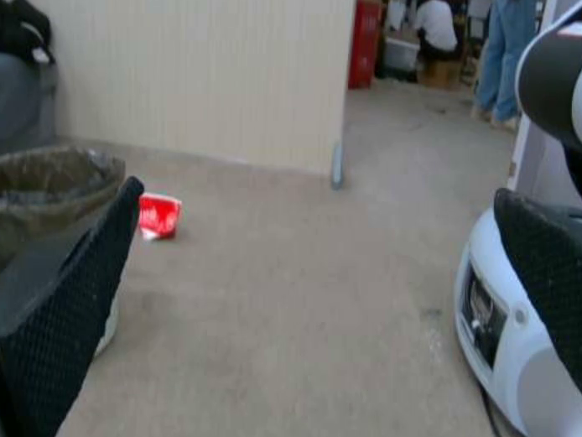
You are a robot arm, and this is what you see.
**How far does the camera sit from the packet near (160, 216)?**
The estimated depth of the packet near (160, 216) from the camera is 44.6 in.

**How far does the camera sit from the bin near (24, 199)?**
The estimated depth of the bin near (24, 199) from the camera is 24.4 in.

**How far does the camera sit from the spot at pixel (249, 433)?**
The estimated depth of the spot at pixel (249, 433) from the camera is 26.2 in.

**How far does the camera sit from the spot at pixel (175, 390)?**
The estimated depth of the spot at pixel (175, 390) from the camera is 28.4 in.

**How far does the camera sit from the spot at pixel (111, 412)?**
The estimated depth of the spot at pixel (111, 412) from the camera is 26.2 in.

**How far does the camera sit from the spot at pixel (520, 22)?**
The estimated depth of the spot at pixel (520, 22) from the camera is 103.7 in.

